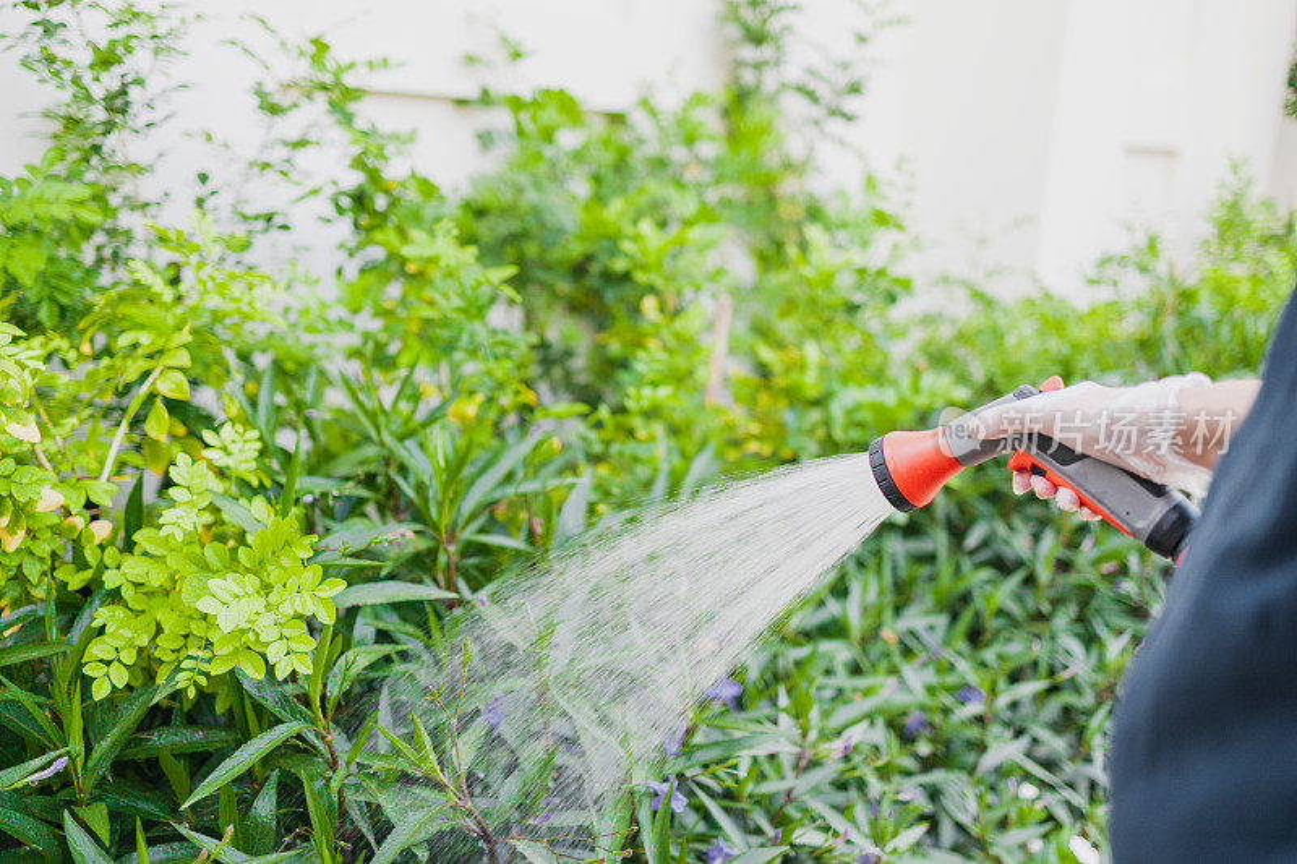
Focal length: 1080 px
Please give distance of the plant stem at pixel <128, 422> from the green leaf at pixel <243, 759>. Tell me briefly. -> About 27.4 cm, straight-line.
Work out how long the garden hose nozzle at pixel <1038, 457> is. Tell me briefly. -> 19.8 cm, roughly.
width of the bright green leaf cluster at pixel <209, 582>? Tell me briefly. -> Close to 12.9 cm.
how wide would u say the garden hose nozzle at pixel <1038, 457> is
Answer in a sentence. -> I'd estimate 5.8 cm.
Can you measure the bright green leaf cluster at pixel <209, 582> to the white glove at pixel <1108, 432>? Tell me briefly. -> 51.6 cm
